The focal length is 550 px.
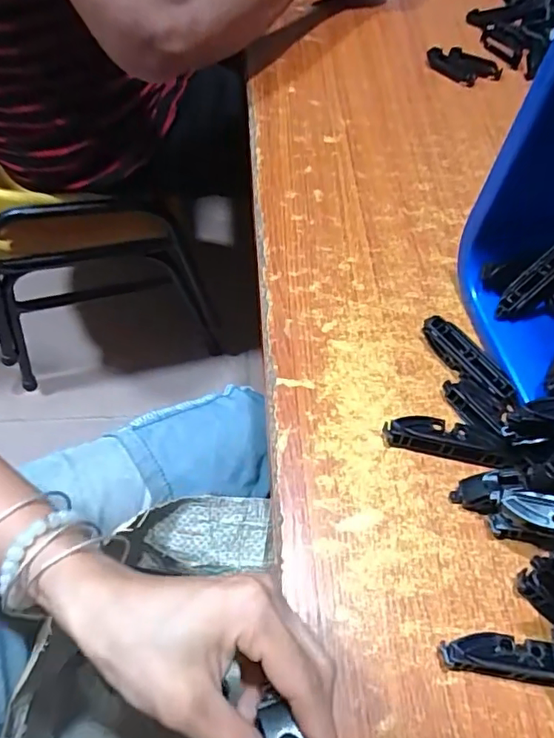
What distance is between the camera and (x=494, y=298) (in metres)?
0.406

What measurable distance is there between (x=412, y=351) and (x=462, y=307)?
0.061m

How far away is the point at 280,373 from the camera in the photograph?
383 millimetres

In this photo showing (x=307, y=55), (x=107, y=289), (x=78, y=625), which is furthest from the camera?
(x=107, y=289)

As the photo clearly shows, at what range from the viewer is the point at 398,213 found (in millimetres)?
469

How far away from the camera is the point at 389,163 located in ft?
1.648

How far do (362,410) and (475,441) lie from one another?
0.245 ft

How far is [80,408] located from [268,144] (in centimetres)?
69.9

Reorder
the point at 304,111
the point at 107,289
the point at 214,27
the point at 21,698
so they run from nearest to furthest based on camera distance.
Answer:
the point at 21,698, the point at 214,27, the point at 304,111, the point at 107,289

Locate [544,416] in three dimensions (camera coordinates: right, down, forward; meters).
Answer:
(0.155, 0.028, 0.317)

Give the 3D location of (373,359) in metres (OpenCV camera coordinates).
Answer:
(0.069, -0.007, 0.393)

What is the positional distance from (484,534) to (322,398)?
132mm

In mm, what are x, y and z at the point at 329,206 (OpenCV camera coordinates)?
(44, -136, 471)

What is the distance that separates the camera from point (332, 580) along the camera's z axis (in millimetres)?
313

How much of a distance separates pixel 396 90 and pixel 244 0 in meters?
0.171

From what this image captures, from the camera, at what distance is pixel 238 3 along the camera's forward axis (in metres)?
0.482

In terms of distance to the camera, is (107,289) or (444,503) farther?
(107,289)

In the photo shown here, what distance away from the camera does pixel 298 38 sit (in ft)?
1.975

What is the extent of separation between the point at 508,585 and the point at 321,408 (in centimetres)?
15.5

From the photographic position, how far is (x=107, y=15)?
437 millimetres

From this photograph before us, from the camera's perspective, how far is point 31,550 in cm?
26.7

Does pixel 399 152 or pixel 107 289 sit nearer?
pixel 399 152

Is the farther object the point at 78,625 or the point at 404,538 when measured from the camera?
the point at 404,538
